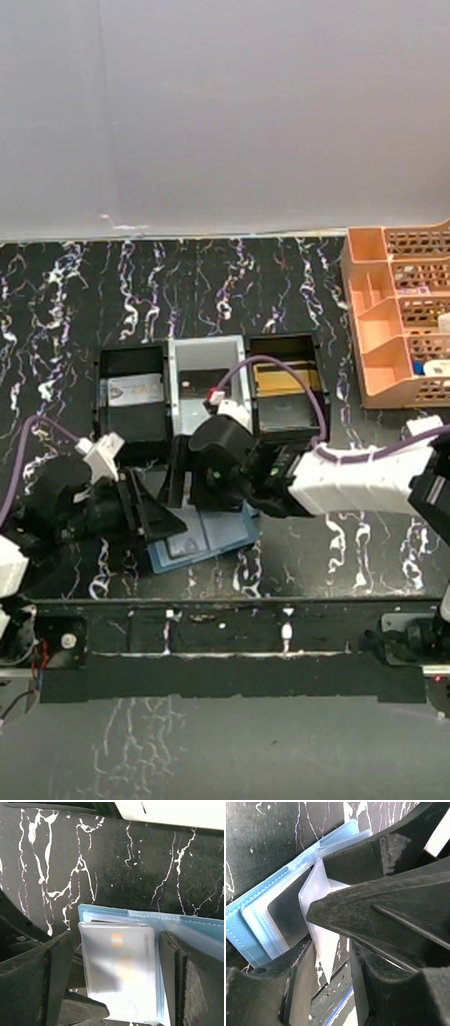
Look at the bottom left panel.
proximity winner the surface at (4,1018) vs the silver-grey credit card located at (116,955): surface at (4,1018)
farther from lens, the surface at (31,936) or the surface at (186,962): surface at (31,936)
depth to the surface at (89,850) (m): 0.172
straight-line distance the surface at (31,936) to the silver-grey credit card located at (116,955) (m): 0.069
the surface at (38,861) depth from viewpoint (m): 0.220
